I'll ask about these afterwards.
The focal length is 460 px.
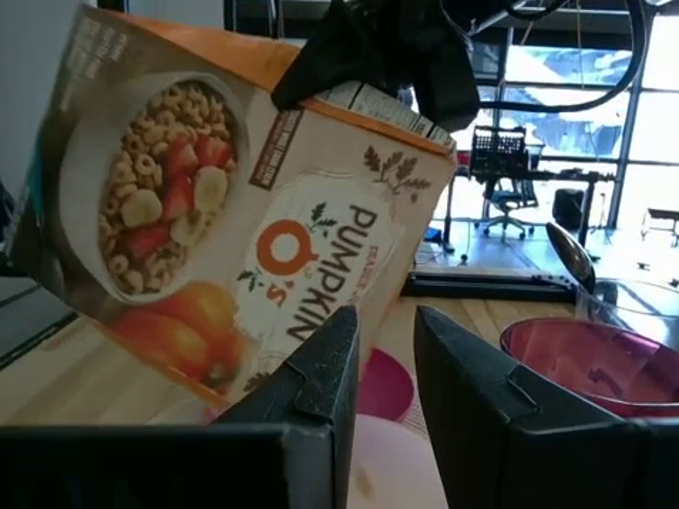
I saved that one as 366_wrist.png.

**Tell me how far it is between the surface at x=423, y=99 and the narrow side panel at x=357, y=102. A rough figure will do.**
57 mm

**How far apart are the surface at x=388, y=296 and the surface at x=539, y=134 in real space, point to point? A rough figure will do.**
4768 mm

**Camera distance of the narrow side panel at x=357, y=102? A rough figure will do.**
296 mm

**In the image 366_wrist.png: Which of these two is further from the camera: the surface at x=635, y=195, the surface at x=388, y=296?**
the surface at x=635, y=195

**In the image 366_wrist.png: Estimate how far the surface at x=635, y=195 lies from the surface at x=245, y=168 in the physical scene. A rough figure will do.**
5043 mm

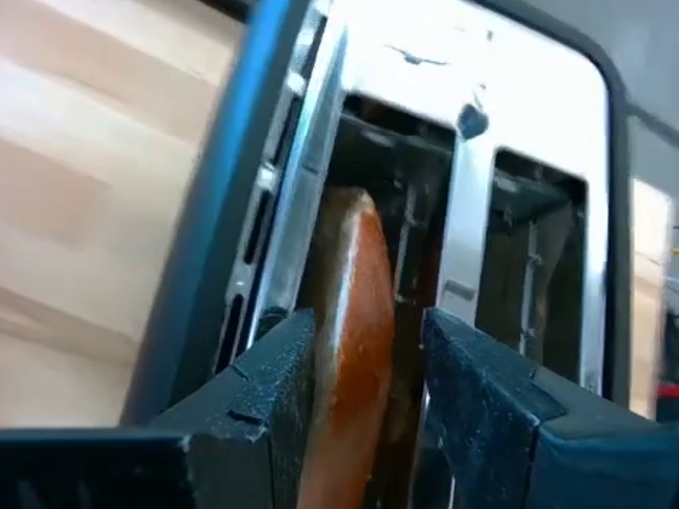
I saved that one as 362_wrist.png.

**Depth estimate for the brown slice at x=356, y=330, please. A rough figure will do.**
106 mm

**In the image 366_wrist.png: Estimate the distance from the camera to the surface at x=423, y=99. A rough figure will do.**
324 mm

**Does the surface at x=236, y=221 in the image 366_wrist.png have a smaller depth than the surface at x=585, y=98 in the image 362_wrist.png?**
no

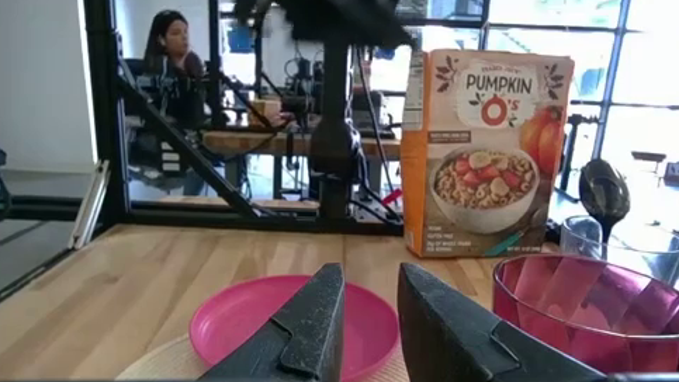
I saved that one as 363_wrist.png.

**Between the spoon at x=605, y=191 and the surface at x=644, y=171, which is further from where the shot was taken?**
the surface at x=644, y=171

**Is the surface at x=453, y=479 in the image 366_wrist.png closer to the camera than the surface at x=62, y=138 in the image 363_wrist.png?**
yes

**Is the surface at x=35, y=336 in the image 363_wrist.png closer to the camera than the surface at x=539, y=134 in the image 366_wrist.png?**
yes

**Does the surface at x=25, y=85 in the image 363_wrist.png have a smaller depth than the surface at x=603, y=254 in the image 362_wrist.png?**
no

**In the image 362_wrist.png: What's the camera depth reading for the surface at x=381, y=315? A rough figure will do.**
112 mm

